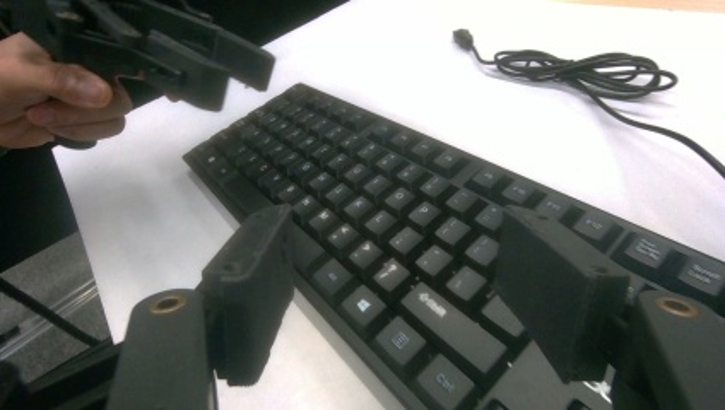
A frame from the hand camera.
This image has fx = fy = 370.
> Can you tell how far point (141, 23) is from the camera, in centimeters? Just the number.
22.4
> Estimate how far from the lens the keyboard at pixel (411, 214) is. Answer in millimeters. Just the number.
198
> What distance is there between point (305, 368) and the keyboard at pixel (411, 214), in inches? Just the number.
3.6
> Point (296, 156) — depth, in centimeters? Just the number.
26.2
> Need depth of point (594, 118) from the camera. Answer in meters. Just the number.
0.252
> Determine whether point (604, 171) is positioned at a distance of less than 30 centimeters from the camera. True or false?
true
